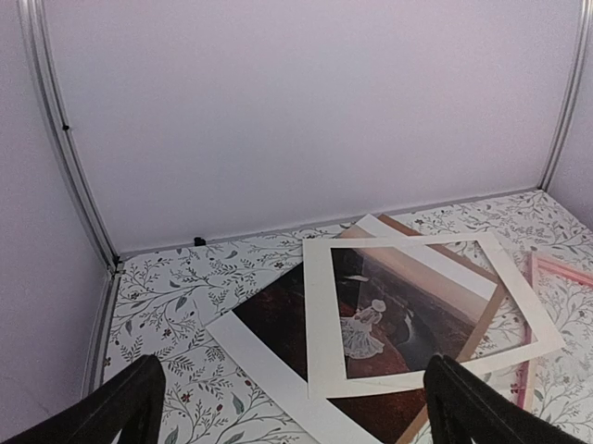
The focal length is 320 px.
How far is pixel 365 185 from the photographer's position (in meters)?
0.635

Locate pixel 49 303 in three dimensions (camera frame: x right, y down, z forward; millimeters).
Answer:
(-354, 126, 352)

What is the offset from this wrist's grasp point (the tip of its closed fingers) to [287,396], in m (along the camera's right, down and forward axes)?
(-0.007, 0.171, 0.256)

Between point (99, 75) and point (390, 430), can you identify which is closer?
point (390, 430)

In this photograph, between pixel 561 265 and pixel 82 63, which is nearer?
pixel 82 63

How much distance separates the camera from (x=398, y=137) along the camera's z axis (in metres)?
0.587

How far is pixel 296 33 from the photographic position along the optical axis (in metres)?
0.440

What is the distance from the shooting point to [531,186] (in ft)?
2.517

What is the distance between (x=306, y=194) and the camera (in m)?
0.618

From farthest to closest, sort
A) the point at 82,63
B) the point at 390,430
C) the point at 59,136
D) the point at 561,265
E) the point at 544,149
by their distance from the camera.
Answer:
1. the point at 544,149
2. the point at 561,265
3. the point at 59,136
4. the point at 82,63
5. the point at 390,430

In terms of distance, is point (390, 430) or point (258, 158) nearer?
point (390, 430)

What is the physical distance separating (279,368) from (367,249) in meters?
0.280

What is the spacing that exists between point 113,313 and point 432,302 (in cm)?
52.6

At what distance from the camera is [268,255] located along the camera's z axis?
0.568 meters

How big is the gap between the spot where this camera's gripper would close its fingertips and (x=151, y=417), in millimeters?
49

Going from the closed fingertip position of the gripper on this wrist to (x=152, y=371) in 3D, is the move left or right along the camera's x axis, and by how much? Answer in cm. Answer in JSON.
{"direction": "left", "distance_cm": 4.6}

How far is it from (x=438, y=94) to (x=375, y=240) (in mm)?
319

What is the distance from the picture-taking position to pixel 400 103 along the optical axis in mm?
547

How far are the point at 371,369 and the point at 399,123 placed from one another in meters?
0.441

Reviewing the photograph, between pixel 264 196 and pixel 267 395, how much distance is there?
0.362 metres

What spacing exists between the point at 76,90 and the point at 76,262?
0.962 ft

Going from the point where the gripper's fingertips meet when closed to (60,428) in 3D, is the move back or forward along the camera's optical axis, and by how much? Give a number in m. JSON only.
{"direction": "back", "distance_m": 0.047}

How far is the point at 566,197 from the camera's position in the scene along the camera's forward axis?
0.688 meters

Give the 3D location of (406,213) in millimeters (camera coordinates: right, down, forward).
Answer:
(248, -9, 663)

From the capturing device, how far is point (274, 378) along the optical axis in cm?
36.9

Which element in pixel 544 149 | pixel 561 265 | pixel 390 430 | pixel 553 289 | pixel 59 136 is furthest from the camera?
pixel 544 149

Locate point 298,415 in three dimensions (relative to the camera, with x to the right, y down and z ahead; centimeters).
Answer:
(0.7, 23.8, 32.8)
